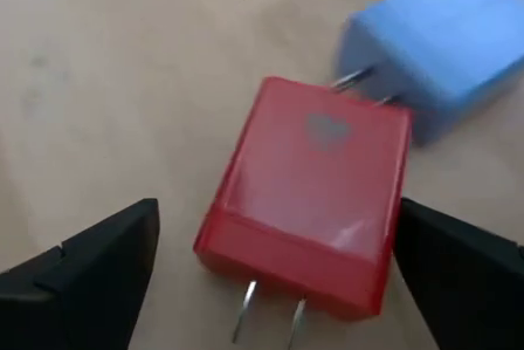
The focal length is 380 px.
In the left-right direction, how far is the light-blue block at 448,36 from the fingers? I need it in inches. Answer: 2.1 inches to the right
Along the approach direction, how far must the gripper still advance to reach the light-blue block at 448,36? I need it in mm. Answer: 24 millimetres
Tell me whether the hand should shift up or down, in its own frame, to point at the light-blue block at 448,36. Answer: up
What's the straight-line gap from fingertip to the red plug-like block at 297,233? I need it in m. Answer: 0.021 metres
